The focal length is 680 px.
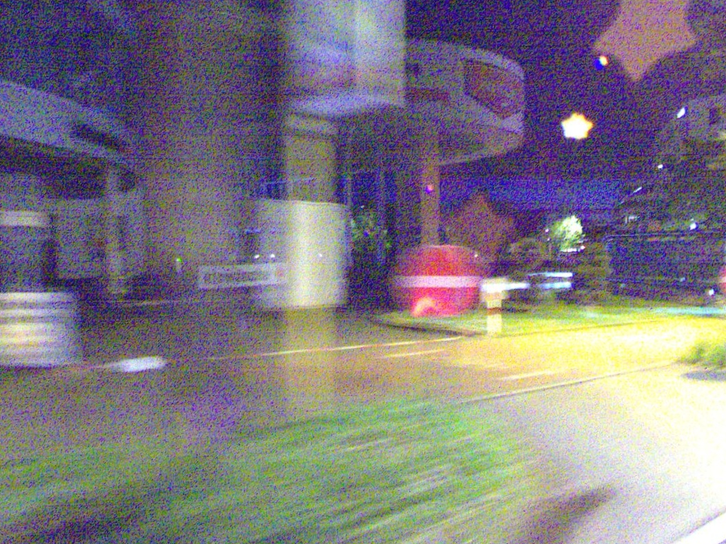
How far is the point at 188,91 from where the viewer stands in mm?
3297

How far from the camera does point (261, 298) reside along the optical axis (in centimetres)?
2910

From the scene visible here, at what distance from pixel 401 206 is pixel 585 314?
49.4m

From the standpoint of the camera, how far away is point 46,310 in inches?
299

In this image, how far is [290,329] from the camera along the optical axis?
48.7 ft

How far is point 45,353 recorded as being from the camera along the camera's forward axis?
7.62 meters

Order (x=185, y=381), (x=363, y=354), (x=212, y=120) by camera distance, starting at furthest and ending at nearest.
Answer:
(x=363, y=354)
(x=185, y=381)
(x=212, y=120)

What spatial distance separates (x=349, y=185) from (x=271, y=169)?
8963 mm

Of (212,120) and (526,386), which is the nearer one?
(212,120)

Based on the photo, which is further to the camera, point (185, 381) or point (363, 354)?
point (363, 354)

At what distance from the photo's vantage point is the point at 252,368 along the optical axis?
8.66 m

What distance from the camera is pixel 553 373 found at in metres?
9.40

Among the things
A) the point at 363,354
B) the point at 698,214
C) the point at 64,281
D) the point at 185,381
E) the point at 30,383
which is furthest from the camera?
the point at 698,214

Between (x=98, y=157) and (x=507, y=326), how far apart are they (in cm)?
1470

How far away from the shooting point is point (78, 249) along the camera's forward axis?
3930 cm

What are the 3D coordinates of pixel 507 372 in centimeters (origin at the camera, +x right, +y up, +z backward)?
(189, -129, -929)

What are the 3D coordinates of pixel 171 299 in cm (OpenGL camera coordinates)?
(-752, -104, -2620)

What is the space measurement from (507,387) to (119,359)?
4758 millimetres

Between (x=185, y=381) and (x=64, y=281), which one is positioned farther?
(x=64, y=281)

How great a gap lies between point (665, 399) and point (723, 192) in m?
69.1

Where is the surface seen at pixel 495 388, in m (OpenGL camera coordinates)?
(1.52, -1.31, -8.16)

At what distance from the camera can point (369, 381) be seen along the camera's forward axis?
806 centimetres

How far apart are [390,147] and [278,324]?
43651 mm
